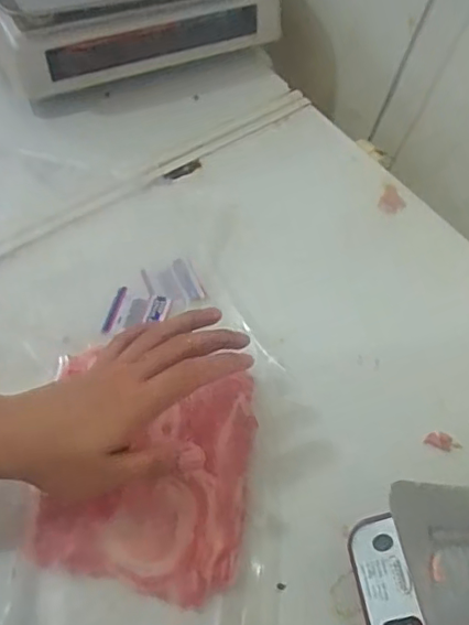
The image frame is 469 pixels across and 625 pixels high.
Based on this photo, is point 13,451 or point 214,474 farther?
point 214,474

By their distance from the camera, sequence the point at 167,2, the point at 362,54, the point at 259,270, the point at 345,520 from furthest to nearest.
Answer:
the point at 362,54
the point at 167,2
the point at 259,270
the point at 345,520

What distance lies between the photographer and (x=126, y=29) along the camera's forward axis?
69.1cm

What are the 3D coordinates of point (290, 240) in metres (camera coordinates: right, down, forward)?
(0.058, -0.075, 0.659)

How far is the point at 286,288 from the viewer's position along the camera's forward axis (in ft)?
2.059

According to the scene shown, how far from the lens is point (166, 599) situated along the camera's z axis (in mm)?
463

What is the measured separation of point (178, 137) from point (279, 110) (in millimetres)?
131

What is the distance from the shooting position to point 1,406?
42.0cm

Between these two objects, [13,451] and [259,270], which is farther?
[259,270]

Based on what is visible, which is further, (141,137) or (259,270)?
(141,137)

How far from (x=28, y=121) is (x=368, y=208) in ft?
1.249

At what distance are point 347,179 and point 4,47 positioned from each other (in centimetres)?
40.8

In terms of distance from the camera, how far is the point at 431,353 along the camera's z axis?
2.006 ft

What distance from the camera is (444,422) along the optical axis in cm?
56.7

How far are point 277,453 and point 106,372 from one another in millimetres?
172

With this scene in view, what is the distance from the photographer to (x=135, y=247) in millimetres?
622

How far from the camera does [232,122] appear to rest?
726 mm

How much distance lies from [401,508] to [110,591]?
0.726 ft

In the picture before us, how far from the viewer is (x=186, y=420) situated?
0.505 meters

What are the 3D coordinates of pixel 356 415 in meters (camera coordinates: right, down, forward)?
(0.107, 0.090, 0.559)

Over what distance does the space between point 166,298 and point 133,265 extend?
0.164 ft

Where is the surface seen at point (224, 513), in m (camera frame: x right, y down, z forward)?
(-0.008, 0.154, 0.488)

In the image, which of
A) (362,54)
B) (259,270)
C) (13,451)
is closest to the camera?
(13,451)
